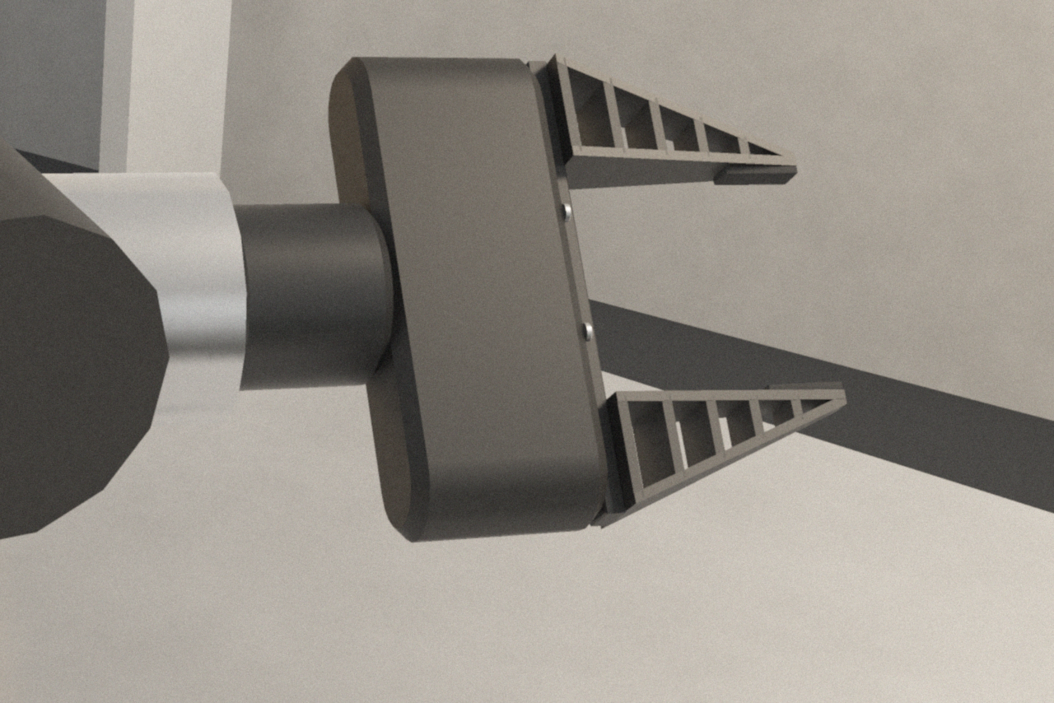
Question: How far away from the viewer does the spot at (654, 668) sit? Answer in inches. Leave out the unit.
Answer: 33.8

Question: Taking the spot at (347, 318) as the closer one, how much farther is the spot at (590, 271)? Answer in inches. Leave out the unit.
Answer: 85.3

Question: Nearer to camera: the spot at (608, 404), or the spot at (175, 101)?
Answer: spot at (608, 404)

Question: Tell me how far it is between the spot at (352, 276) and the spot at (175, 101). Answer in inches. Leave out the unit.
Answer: 82.3

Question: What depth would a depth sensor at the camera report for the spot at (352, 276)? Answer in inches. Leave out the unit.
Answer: 23.0

